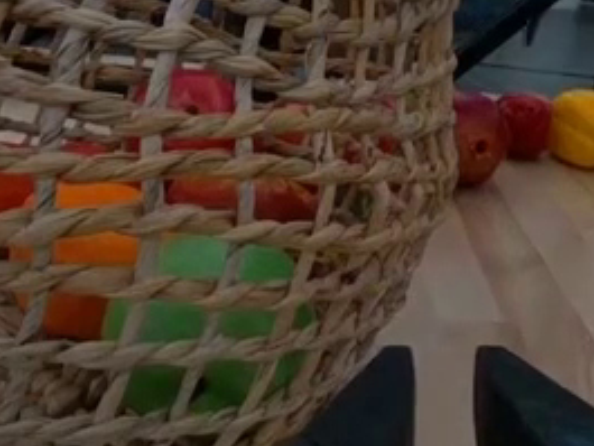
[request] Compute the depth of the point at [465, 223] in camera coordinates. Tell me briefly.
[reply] 54.2 centimetres from the camera.
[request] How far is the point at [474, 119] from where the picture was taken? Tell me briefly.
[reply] About 62.0 centimetres.
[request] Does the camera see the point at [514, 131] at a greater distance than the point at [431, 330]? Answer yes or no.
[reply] Yes.
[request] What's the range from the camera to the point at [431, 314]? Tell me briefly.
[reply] 42.2 centimetres from the camera.
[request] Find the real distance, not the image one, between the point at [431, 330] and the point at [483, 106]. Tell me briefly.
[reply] 29.2 centimetres
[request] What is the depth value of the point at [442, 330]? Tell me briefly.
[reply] The point at [442, 330] sits about 40.8 centimetres away.
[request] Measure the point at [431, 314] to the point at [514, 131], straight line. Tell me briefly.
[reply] I'd say 33.4 centimetres.
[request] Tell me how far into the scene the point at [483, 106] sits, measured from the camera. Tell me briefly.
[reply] Approximately 63.2 centimetres.
